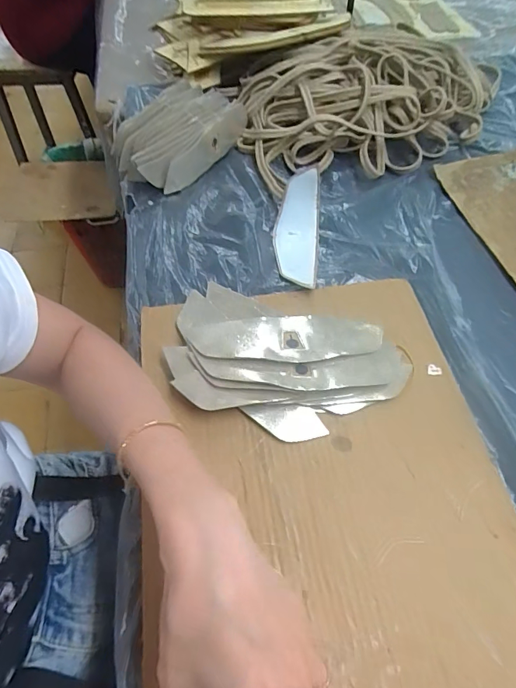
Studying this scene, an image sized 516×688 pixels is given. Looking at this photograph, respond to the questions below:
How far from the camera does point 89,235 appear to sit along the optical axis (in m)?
1.179

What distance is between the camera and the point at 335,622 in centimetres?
28.7

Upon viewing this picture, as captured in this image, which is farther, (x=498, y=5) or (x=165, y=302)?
(x=498, y=5)

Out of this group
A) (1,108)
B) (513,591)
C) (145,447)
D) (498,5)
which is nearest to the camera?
(145,447)

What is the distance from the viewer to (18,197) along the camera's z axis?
3.726 feet

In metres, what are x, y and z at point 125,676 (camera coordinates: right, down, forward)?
(-0.085, 0.214, 0.268)

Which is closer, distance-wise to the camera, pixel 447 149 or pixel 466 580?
pixel 466 580

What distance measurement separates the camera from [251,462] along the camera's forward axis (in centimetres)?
34.6

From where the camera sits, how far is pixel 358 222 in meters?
0.501

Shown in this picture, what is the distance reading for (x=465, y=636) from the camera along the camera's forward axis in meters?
0.282

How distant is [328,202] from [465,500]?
36.5 centimetres

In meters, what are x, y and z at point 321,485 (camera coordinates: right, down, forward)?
(0.052, 0.114, 0.338)

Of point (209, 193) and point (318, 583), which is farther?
point (209, 193)

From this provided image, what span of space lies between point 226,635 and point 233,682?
0.063 feet

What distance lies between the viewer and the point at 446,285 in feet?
1.410

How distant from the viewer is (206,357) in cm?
37.0

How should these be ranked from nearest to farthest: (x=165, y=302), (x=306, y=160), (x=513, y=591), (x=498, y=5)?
(x=513, y=591) → (x=165, y=302) → (x=306, y=160) → (x=498, y=5)

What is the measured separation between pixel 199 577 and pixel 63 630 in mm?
235

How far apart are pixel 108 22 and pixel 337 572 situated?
3.712ft

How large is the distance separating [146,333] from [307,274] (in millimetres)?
180

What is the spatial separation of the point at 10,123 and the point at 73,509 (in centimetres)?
140.3

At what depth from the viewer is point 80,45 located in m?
1.158

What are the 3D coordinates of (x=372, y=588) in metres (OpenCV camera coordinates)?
(0.082, 0.174, 0.297)
